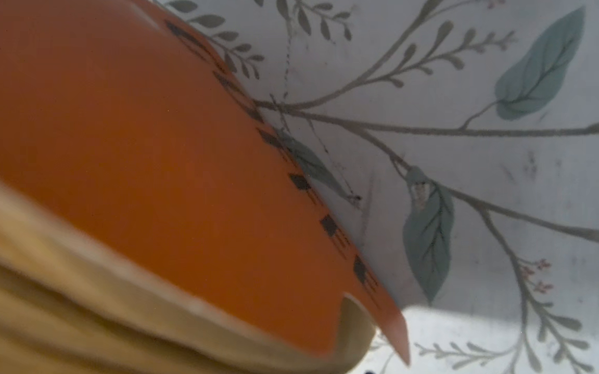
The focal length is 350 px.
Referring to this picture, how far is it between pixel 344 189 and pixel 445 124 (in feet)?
0.12

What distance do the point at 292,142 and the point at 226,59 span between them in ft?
0.11

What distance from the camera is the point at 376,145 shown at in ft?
0.35

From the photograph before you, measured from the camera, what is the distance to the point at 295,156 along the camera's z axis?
116 millimetres

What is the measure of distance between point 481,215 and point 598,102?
4.2 centimetres

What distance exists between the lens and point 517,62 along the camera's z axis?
92mm

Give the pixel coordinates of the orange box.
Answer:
(69,104)

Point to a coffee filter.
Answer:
(353,331)

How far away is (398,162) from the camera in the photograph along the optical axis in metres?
0.11

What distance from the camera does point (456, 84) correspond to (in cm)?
9.8

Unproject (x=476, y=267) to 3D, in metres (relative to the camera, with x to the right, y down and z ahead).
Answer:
(0.055, 0.023, 0.103)

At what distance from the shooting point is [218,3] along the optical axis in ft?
0.38

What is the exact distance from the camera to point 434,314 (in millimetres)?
109

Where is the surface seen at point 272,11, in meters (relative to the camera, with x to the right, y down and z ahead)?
(-0.008, -0.051, 0.112)

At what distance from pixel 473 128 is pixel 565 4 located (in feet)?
0.12

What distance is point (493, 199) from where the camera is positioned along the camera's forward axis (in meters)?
0.10
